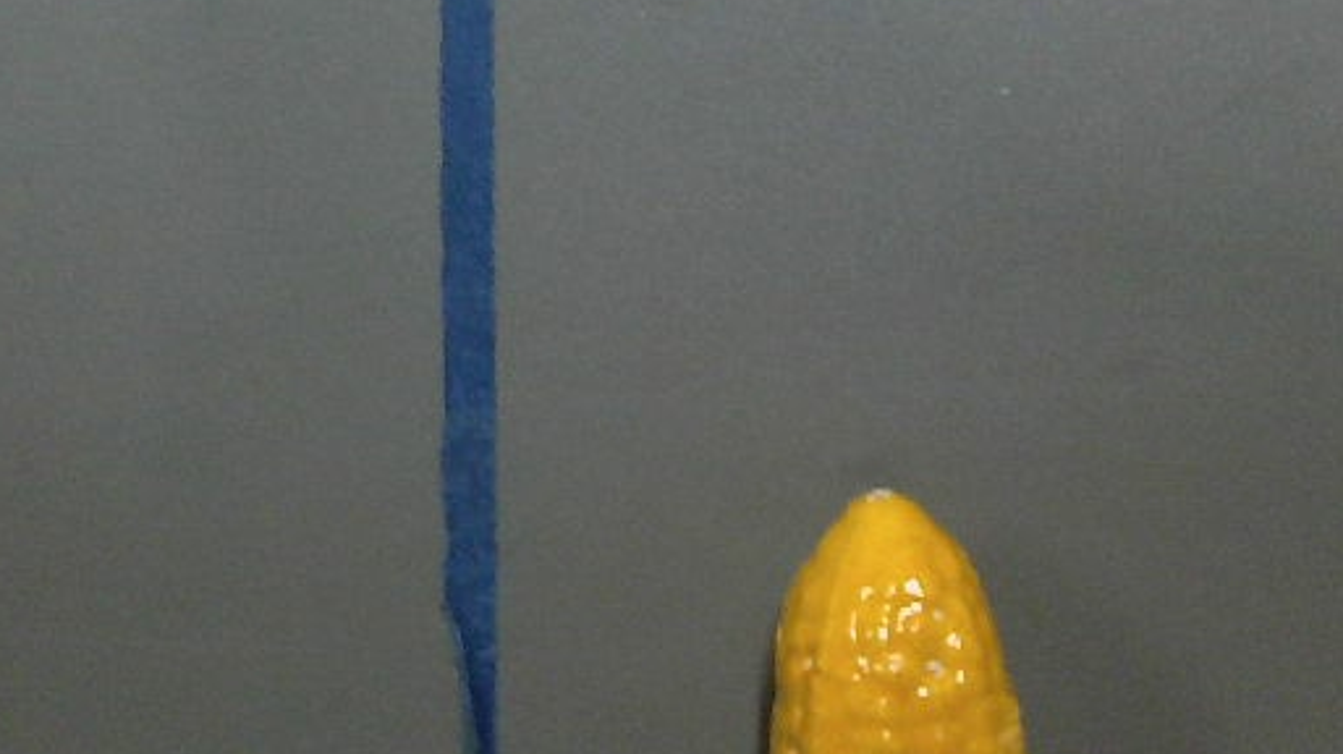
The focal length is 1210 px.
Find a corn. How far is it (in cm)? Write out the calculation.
Position in the image: (894, 721)
Edges: (776, 663), (1001, 663)
Span in the image = 1001 − 776 = 225 px
Physical span ≈ 3.3 cm
Distance = focal length × physical span ÷ span in the image = 1210 × 3.3 ÷ 225 = 17.7 cm
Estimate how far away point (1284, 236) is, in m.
0.208
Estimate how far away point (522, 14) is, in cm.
22.0
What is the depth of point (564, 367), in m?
0.216
